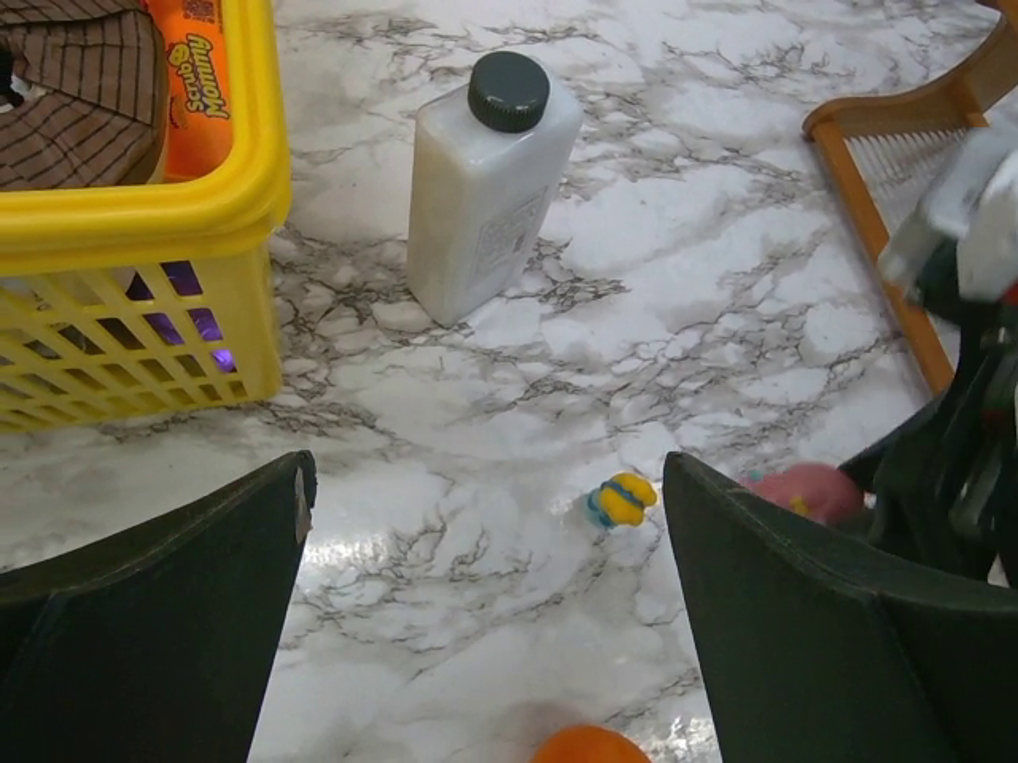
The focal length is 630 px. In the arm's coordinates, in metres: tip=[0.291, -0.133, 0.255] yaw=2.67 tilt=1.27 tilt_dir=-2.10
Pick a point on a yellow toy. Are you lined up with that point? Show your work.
Yellow toy: pixel (621, 501)
Where the gripper would land if it went straight down: (425, 572)
Error right in the image ≈ 0.106 m
Error up in the image ≈ 0.036 m
Image right, in the arm's axes = (cos(yaw), sin(yaw)) = (cos(2.67), sin(2.67)) = (-0.891, 0.454)
Image up, in the arm's axes = (-sin(yaw), cos(yaw)) = (-0.454, -0.891)
Move = error right × image right + error up × image up = 0.106 × (-0.891, 0.454) + 0.036 × (-0.454, -0.891) = (-0.111, 0.016) m
New position = tip + move = (0.291, -0.133) + (-0.111, 0.016) = (0.180, -0.117) m
Length of the move = √((-0.111)² + 0.016²) = 0.112 m
Lined up (within 0.02 m)? 0.112 ≥ 0.02, so no
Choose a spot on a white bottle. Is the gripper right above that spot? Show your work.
White bottle: pixel (493, 143)
Where the gripper would land if it went straight down: (425, 572)
Error right in the image ≈ 0.012 m
Error up in the image ≈ 0.168 m
Image right, in the arm's axes = (cos(yaw), sin(yaw)) = (cos(2.67), sin(2.67)) = (-0.891, 0.454)
Image up, in the arm's axes = (-sin(yaw), cos(yaw)) = (-0.454, -0.891)
Move = error right × image right + error up × image up = 0.012 × (-0.891, 0.454) + 0.168 × (-0.454, -0.891) = (-0.087, -0.144) m
New position = tip + move = (0.291, -0.133) + (-0.087, -0.144) = (0.204, -0.277) m
Length of the move = √((-0.087)² + (-0.144)²) = 0.168 m
Lined up (within 0.02 m)? 0.168 ≥ 0.02, so no
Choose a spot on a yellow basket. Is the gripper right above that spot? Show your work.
Yellow basket: pixel (89, 353)
Where the gripper would land if it went straight down: (425, 572)
Error right in the image ≈ -0.149 m
Error up in the image ≈ 0.072 m
Image right, in the arm's axes = (cos(yaw), sin(yaw)) = (cos(2.67), sin(2.67)) = (-0.891, 0.454)
Image up, in the arm's axes = (-sin(yaw), cos(yaw)) = (-0.454, -0.891)
Move = error right × image right + error up × image up = -0.149 × (-0.891, 0.454) + 0.072 × (-0.454, -0.891) = (0.100, -0.132) m
New position = tip + move = (0.291, -0.133) + (0.100, -0.132) = (0.391, -0.265) m
Length of the move = √(0.100² + (-0.132)²) = 0.166 m
Lined up (within 0.02 m)? 0.166 ≥ 0.02, so no
